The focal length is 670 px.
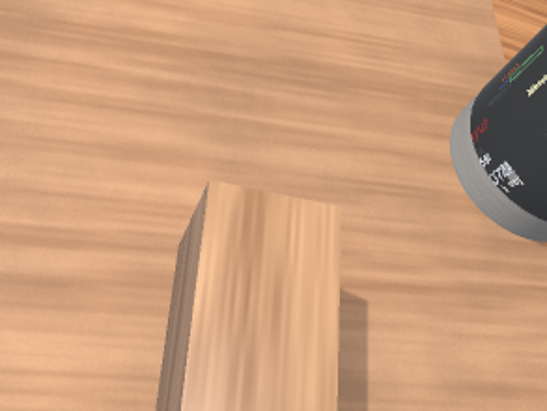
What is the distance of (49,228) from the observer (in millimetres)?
211

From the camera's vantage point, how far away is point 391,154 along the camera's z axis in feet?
0.870

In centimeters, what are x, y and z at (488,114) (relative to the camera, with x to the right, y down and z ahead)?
(7.8, -3.3, 25.2)

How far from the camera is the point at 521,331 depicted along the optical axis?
9.76 inches

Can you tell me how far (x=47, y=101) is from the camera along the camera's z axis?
0.230m

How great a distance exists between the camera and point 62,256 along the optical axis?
0.208 metres

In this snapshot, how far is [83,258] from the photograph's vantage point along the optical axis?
0.689 feet

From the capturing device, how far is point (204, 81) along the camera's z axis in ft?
0.832

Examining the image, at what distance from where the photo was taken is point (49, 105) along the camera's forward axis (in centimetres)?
22.9

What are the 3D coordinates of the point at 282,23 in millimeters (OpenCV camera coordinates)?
(4, -75, 278)

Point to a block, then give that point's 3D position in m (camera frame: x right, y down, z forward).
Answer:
(249, 382), at (-0.006, 0.042, 0.160)
